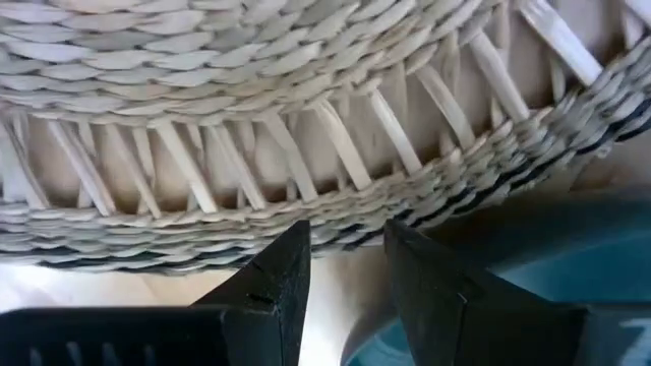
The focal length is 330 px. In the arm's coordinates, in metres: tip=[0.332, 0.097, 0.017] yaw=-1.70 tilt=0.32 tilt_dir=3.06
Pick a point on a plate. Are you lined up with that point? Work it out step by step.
Plate: pixel (569, 265)
Where the gripper would land: (351, 194)
Gap right in the image ≈ 0.104 m
Gap up in the image ≈ -0.043 m
Image right, in the arm's axes = (cos(yaw), sin(yaw)) = (cos(-1.70), sin(-1.70)) = (-0.129, -0.992)
Image up, in the arm's axes = (-sin(yaw), cos(yaw)) = (0.992, -0.129)
Move = gap right × image right + gap up × image up = 0.104 × (-0.129, -0.992) + (-0.043) × (0.992, -0.129) = (-0.056, -0.098) m
Target = tip + move = (0.332, 0.097) + (-0.056, -0.098) = (0.276, -0.001) m
Length of the move = √((-0.056)² + (-0.098)²) = 0.113 m
Lined up (within 0.02 m)? 0.113 ≥ 0.02, so no
